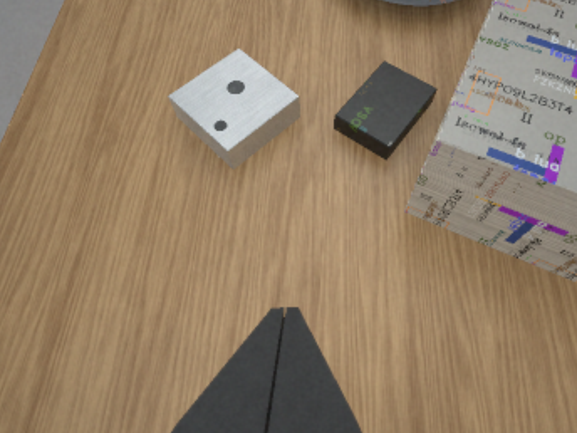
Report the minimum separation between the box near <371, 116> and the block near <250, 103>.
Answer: Roughly 1.1 inches.
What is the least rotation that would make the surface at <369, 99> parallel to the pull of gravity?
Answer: Roughly 90 deg.
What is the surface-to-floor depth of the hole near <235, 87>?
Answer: Roughly 0.4 inches.
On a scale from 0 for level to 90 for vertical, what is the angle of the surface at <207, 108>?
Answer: Roughly 0 deg.
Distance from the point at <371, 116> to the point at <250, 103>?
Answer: Roughly 3.5 inches.
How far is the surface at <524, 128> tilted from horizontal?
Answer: Roughly 0 deg.
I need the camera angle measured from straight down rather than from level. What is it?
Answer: Roughly 25 deg.
